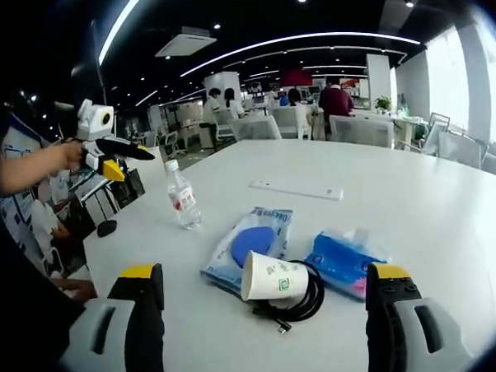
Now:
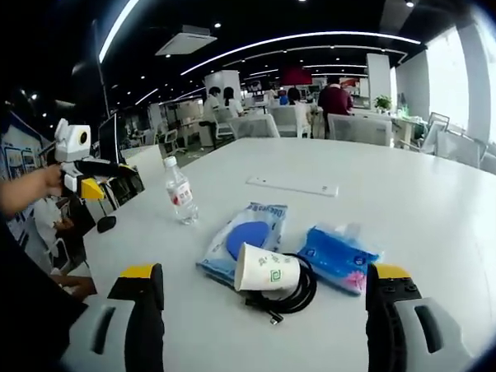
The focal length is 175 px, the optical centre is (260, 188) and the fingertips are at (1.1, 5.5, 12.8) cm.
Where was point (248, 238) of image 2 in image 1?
[254, 244]
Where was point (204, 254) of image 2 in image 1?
[209, 261]
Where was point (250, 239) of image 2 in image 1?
[256, 246]
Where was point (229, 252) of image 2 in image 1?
[234, 258]
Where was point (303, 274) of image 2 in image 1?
[311, 282]
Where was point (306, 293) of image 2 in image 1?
[314, 301]
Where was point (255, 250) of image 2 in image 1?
[262, 259]
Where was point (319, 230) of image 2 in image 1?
[326, 236]
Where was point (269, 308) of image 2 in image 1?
[276, 316]
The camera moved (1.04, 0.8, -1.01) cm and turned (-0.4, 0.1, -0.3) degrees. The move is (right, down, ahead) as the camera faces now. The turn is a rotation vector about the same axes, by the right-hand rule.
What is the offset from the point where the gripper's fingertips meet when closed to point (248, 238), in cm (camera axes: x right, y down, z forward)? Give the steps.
Same point in image 1: (254, 244)
Lens distortion: small
With the camera's turn undone = (254, 244) rotated by (0.4, -0.1, 0.3) degrees = (253, 243)
Parallax in x = 253 - 248 = 5 px, too small to triangulate
Depth by eye ≈ 37.3 cm
Right of the camera ≈ -2.6 cm
Down from the camera ≈ 11.0 cm
From the fingertips = (right, down, depth) - fingertips = (-2.6, 11.0, 37.3) - (1.1, 5.5, 12.8) = (-3.7, 5.5, 24.5) cm
Is that point where the fingertips would close? no
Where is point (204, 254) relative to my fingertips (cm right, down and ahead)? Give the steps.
Same point in image 1: (209, 261)
Lens distortion: small
With the camera's turn undone = (209, 261) rotated by (0.4, -0.1, 0.3) degrees = (208, 259)
Parallax in y = 259 - 254 = 5 px, too small to triangulate
Depth by eye ≈ 34.0 cm
Right of the camera ≈ -11.8 cm
Down from the camera ≈ 14.2 cm
From the fingertips = (right, down, depth) - fingertips = (-11.8, 14.2, 34.0) - (1.1, 5.5, 12.8) = (-12.9, 8.7, 21.2) cm
Is that point where the fingertips would close? no
